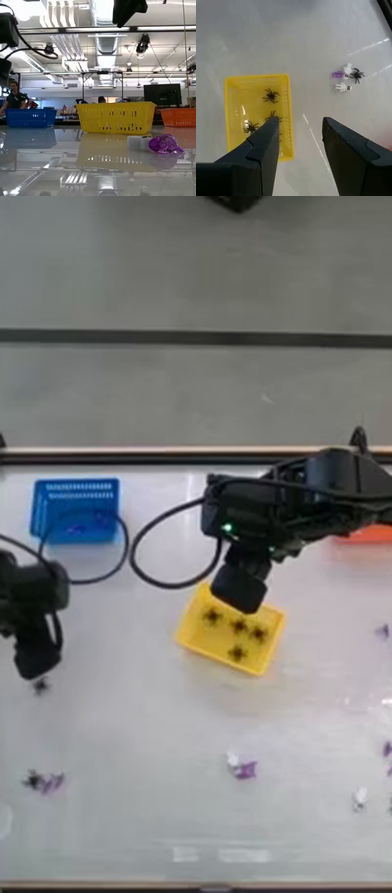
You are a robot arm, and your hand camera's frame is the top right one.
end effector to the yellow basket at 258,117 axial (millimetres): 223
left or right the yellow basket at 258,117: left
